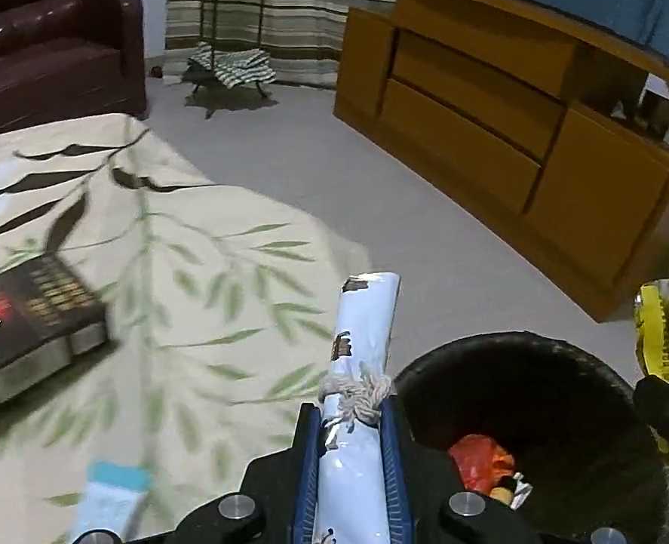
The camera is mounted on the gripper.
Looking at the spot at (405, 203) and the spot at (40, 363), the one further back is the spot at (405, 203).
The photo places the spot at (636, 114) at a depth of 104.2 cm.
In camera coordinates, the spot at (345, 445) has a depth of 10.2 cm.
The distance separating the spot at (345, 445) and the spot at (636, 114) is roughly 135.2 cm.
Looking at the spot at (136, 139) and the spot at (131, 271), the camera sits closer to the spot at (131, 271).
The segment joining the spot at (136, 139) and the spot at (131, 271) has a length of 22.6 cm.
The distance between the lens and the spot at (82, 237) is 23.8 cm.
